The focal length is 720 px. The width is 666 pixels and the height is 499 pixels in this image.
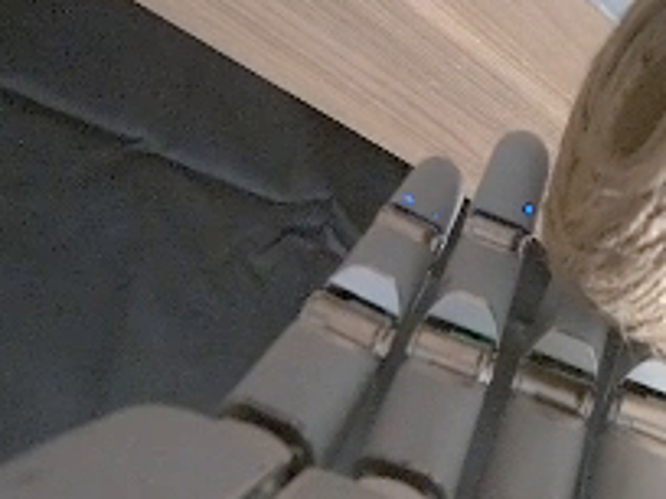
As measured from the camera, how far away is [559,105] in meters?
0.442

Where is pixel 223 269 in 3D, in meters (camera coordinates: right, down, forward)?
(-0.064, 0.014, 0.516)

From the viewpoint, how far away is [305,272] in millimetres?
538

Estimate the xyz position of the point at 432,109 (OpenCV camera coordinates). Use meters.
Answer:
(0.069, -0.087, 0.506)

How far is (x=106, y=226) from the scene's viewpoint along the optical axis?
49.6 centimetres

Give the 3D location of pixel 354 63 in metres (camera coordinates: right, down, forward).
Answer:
(0.018, -0.106, 0.491)

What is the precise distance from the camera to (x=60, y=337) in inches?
18.79

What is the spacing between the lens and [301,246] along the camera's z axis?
0.539 meters

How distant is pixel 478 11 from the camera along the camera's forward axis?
393mm

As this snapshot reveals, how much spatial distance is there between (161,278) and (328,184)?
0.426 ft

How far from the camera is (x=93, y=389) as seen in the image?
0.478m

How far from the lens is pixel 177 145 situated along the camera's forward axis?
0.520 m

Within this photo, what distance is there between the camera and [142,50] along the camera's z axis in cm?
52.3
